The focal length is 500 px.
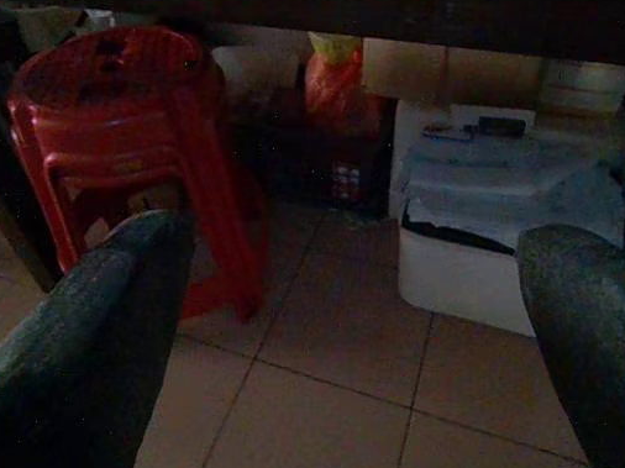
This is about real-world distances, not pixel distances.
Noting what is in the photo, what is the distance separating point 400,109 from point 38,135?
595 millimetres

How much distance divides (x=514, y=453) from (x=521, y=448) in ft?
0.05

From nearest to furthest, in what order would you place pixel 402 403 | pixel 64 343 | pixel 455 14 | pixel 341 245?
1. pixel 64 343
2. pixel 455 14
3. pixel 402 403
4. pixel 341 245

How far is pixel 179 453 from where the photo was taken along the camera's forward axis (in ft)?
2.59

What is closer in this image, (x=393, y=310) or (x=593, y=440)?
(x=593, y=440)

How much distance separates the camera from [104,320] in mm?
65

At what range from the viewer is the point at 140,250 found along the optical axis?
0.252ft

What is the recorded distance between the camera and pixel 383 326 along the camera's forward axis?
0.91 meters

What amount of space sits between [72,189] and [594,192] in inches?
30.81

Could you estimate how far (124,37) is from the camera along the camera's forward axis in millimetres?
766

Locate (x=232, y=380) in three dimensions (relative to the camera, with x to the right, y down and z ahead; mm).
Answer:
(-136, 251, 861)

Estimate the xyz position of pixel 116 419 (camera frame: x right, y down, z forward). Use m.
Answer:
(-0.027, 0.025, 0.068)

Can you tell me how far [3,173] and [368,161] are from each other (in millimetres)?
654

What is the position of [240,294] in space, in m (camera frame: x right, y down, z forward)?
(-0.126, 0.105, 0.876)

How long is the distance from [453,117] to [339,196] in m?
0.35

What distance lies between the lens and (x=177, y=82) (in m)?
0.67

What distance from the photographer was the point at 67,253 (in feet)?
2.56

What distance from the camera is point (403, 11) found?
35.1 cm

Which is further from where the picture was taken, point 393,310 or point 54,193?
point 393,310

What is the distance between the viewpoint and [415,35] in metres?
0.36

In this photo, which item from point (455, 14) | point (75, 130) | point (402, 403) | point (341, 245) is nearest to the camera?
point (455, 14)

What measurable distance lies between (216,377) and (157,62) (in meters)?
0.52

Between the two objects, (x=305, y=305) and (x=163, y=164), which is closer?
(x=163, y=164)
